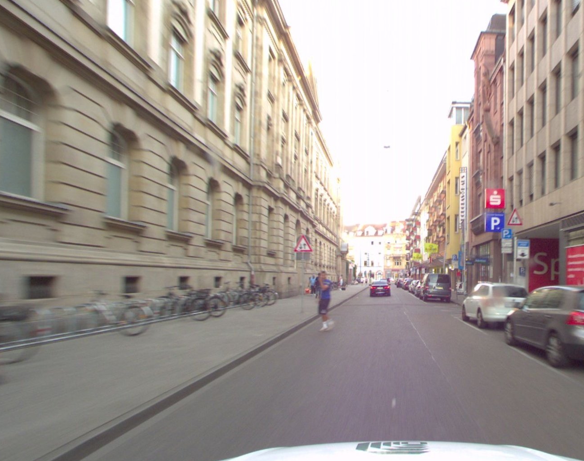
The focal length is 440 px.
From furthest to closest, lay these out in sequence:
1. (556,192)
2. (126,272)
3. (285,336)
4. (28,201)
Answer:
(556,192)
(126,272)
(285,336)
(28,201)

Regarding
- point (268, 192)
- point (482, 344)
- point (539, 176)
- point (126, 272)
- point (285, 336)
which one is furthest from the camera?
point (268, 192)

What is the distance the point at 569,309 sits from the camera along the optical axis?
660cm

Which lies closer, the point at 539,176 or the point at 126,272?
the point at 126,272

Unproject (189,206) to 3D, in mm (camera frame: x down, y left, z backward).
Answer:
(-850, 3741, -18384)

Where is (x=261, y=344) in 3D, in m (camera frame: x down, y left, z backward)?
(2.48, 0.59, -9.64)

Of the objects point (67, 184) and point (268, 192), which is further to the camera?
point (268, 192)

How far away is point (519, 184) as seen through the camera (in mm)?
23523

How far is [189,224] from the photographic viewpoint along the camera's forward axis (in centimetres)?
1842

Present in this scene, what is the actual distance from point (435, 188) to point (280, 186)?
42.1 m

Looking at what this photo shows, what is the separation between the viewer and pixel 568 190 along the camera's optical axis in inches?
641

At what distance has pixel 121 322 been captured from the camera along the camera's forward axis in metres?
11.0

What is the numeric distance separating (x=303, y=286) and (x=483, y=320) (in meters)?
23.9

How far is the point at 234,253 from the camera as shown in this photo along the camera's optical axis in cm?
2342

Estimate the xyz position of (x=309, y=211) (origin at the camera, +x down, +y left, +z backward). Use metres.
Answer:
(-1.60, -1.92, -40.46)

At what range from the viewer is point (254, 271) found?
25.0 metres

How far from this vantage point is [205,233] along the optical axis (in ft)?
64.9

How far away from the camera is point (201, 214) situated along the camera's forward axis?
19395 mm

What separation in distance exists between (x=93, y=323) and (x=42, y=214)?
8.60 feet

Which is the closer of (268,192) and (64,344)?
(64,344)

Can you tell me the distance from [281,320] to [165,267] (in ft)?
14.3

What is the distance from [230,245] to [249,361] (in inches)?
577

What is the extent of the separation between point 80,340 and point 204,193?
10484mm
